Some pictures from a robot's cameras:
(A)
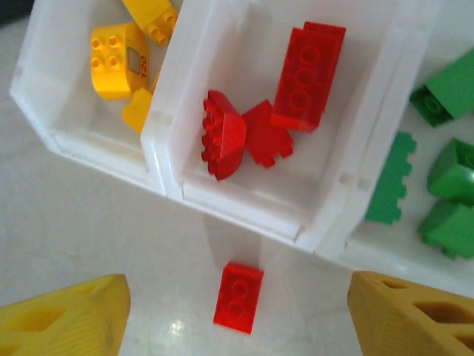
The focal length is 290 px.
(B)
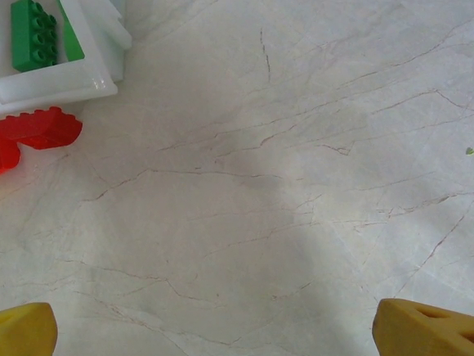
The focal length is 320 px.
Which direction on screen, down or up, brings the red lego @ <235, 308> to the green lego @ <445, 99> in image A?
up
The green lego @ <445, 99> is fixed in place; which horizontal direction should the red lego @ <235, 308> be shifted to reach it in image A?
right
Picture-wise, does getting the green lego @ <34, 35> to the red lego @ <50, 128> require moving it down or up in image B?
down
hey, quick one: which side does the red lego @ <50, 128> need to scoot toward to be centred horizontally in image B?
right
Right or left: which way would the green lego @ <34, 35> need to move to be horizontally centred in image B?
right
